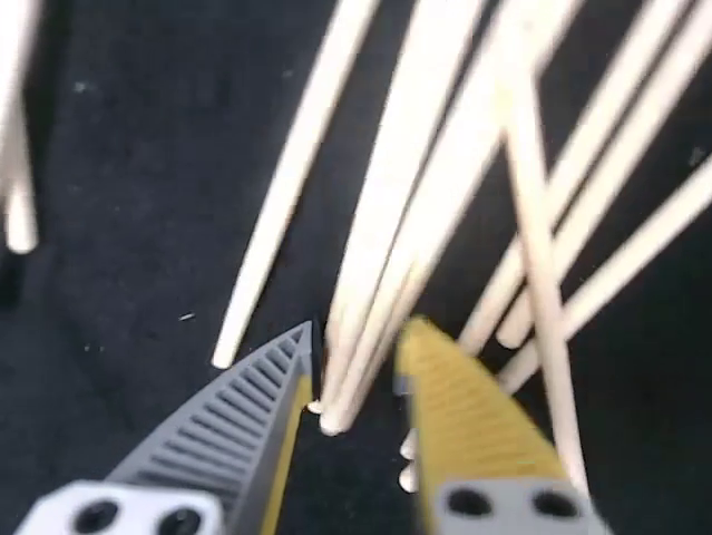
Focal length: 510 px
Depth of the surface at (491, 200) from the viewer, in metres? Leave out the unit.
0.111
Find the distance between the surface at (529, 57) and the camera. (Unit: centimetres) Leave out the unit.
10.1
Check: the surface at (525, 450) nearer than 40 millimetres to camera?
Nope.
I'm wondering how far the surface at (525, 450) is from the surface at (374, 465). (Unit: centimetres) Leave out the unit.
5.7
